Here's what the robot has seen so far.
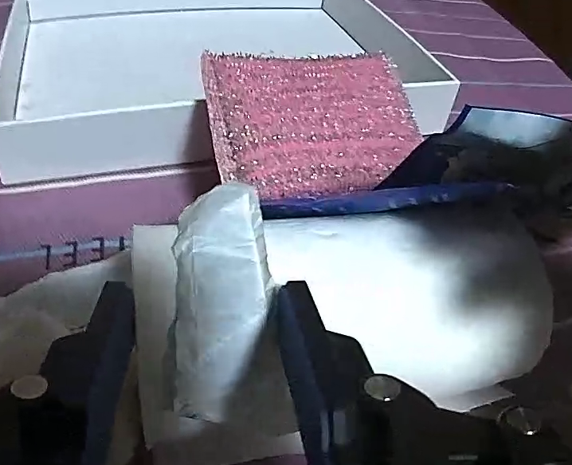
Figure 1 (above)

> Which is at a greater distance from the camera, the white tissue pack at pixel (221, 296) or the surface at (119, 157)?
the surface at (119, 157)
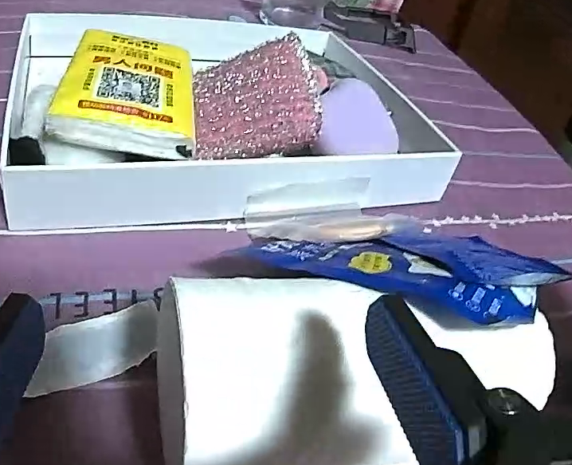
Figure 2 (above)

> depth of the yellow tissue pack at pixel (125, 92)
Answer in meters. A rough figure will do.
0.22m
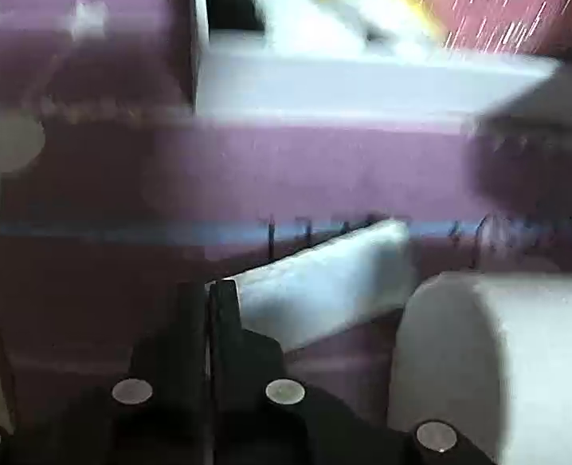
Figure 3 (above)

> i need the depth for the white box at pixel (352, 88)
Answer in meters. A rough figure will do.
0.16m
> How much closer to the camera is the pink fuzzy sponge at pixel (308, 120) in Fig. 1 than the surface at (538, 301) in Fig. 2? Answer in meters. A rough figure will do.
0.07m
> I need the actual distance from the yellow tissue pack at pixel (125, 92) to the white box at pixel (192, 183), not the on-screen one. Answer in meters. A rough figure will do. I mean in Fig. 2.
0.05m
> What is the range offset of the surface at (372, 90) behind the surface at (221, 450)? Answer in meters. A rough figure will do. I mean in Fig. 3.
0.09m
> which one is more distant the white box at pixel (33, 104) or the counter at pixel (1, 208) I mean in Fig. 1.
the white box
